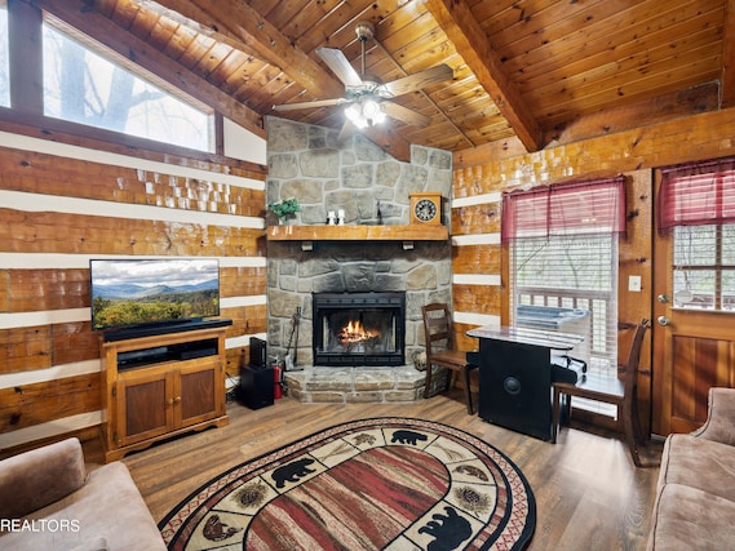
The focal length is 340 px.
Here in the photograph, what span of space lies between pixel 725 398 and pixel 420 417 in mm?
2059

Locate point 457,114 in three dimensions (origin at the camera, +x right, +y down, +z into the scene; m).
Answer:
(0.89, -1.57, 3.33)

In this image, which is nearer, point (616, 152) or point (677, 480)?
point (677, 480)

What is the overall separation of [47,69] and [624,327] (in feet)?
16.3

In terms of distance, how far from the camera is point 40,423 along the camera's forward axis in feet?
8.58

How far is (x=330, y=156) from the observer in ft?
12.7

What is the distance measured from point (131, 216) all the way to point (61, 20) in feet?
4.92

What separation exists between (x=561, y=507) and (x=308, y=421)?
1.99 meters

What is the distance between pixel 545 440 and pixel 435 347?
4.71 feet

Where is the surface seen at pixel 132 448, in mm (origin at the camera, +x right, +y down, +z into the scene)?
(-1731, 1279, 2594)

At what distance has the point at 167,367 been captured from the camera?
276cm

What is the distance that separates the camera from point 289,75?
2851 mm

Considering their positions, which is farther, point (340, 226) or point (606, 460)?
point (340, 226)

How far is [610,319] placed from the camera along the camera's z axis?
289cm

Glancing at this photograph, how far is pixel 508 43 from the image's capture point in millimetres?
2529

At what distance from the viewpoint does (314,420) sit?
10.2 feet

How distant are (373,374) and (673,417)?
2.51 m

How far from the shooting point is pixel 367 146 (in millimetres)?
3892

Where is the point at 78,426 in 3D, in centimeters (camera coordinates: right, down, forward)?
(-227, 119, 277)

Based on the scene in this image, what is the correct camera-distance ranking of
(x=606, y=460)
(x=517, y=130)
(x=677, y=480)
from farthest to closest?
(x=517, y=130)
(x=606, y=460)
(x=677, y=480)

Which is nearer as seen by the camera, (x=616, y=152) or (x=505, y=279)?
(x=616, y=152)

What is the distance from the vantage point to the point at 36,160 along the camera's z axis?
257 cm

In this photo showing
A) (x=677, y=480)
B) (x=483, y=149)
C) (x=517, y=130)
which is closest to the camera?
(x=677, y=480)
